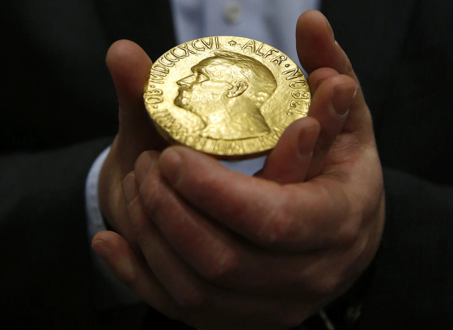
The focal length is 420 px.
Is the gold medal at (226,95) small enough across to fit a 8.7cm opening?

Yes.

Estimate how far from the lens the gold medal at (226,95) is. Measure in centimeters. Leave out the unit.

16.7

